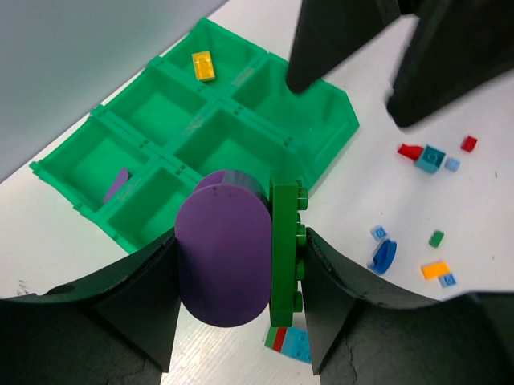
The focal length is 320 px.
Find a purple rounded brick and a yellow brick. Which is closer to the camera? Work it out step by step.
Purple rounded brick: at (223, 220), depth ≈ 12.2 cm
Yellow brick: at (438, 269), depth ≈ 42.6 cm
Depths: 12.2 < 42.6
Closer to the camera: purple rounded brick
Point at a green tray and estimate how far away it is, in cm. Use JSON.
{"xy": [234, 55], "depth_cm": 54.8}
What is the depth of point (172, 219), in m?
0.473
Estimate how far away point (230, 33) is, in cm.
51.9
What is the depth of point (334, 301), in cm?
8.2
